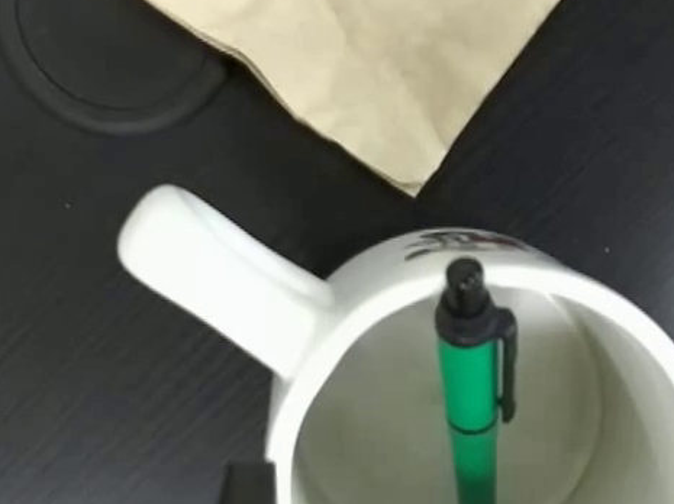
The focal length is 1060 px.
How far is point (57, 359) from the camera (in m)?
0.304
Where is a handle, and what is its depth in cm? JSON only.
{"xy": [190, 251], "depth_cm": 21.1}
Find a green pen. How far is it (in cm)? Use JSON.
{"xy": [473, 323], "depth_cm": 19.2}
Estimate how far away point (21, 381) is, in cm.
30.5
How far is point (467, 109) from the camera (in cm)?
28.9
